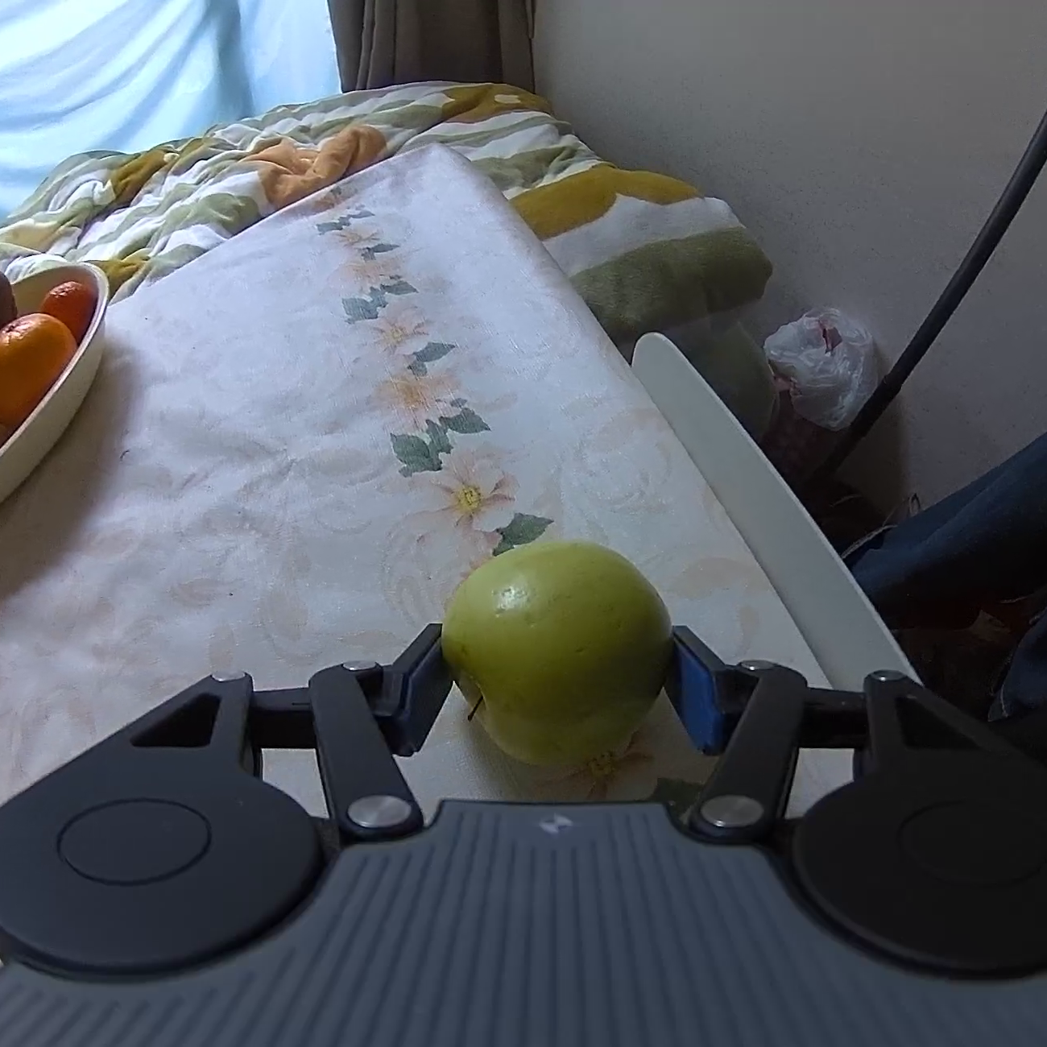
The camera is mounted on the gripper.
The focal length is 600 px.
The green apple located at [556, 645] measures 1.7 inches across.
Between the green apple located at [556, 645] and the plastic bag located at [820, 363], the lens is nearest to the green apple.
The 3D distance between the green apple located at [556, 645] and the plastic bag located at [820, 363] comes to 25.2 inches.
